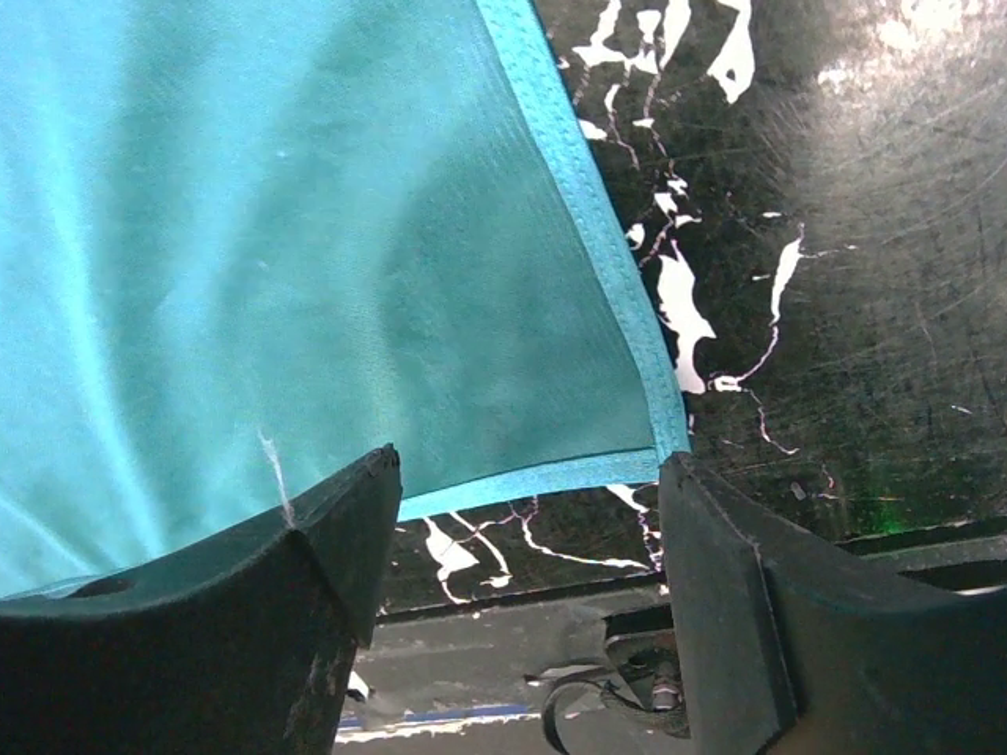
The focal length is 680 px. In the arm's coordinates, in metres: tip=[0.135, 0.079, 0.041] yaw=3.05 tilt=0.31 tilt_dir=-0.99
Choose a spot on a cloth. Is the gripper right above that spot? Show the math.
Cloth: pixel (260, 244)
Where the gripper would land: (551, 381)
Error right in the image: about -0.071 m
Error up in the image: about 0.034 m
Image right, in the arm's axes = (cos(yaw), sin(yaw)) = (cos(3.05), sin(3.05)) = (-0.996, 0.091)
Image up, in the arm's axes = (-sin(yaw), cos(yaw)) = (-0.091, -0.996)
Move = error right * image right + error up * image up = -0.071 * (-0.996, 0.091) + 0.034 * (-0.091, -0.996) = (0.068, -0.040) m
Goal = tip + move = (0.135, 0.079) + (0.068, -0.040) = (0.203, 0.039) m
Length of the move = sqrt(0.068^2 + (-0.040)^2) = 0.079 m
Lined up (within 0.02 m)? 0.079 >= 0.02, so no
